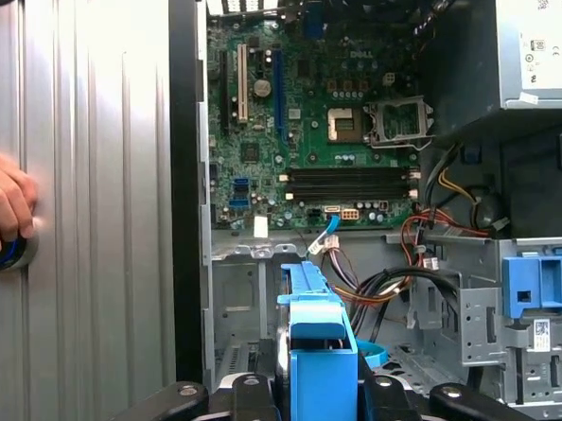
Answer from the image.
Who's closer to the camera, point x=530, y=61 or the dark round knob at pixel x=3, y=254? Point x=530, y=61.
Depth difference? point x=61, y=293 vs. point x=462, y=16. Approx. 83 mm.
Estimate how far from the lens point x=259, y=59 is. Approx. 428 mm.
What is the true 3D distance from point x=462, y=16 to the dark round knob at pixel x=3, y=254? Approx. 524 mm.
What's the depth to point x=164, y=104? Approx. 446 mm.
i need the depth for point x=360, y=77 Approx. 437 mm.
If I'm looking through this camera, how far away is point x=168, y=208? Approx. 442 mm.
